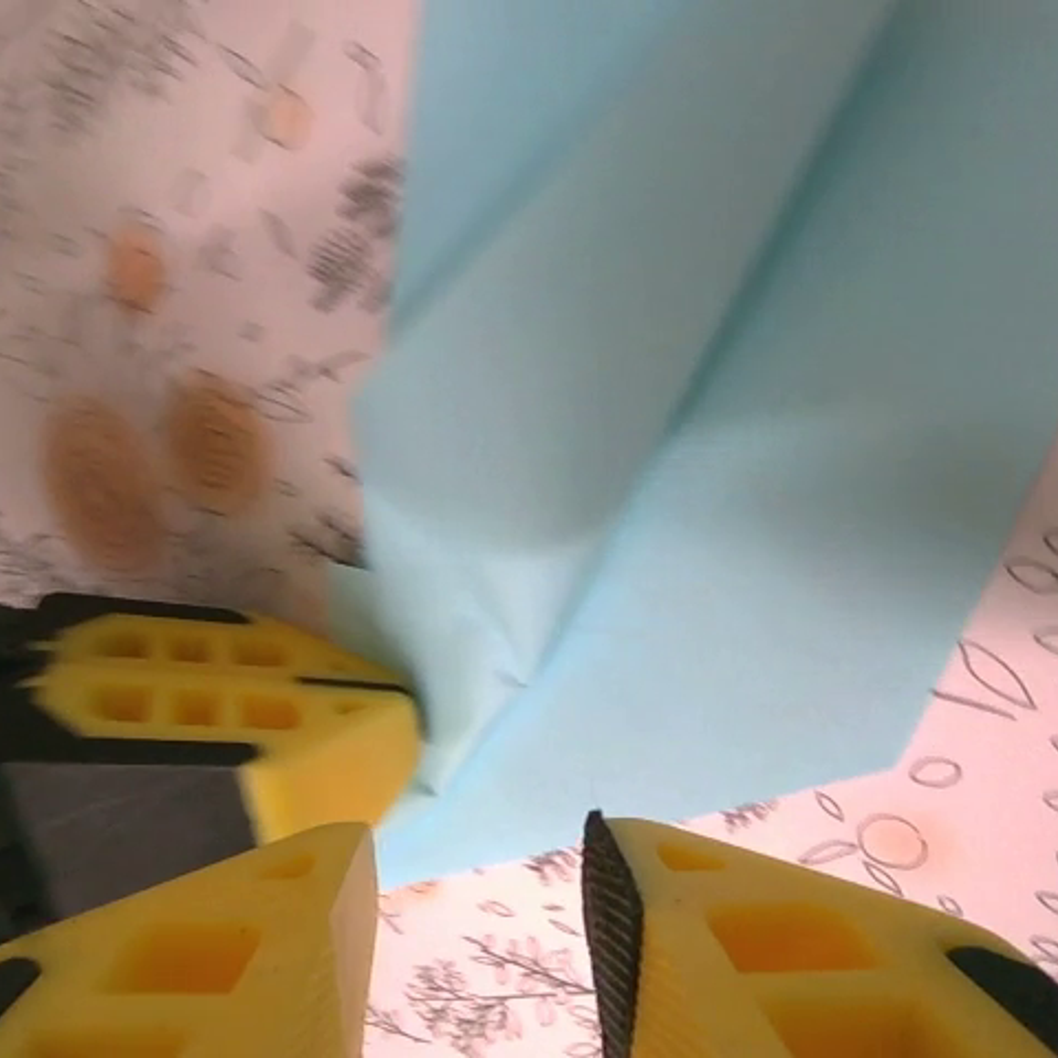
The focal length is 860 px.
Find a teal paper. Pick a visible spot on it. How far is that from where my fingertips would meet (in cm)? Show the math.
Where the fingertips would meet: pixel (486, 856), depth ≈ 9.3 cm
Teal paper: pixel (757, 644), depth ≈ 12.8 cm
Forward = object depth - fingertip depth = 12.8 - 9.3 = 3.5 cm
Right of the fingertips ≈ 4.1 cm
Down from the fingertips ≈ -1.8 cm
Distance = √(forward² + right² + down²) = √(3.5² + 4.1² + (-1.8)²) = 5.7 cm
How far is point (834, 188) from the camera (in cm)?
10.5
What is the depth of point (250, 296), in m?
0.157
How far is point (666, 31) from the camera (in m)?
0.109
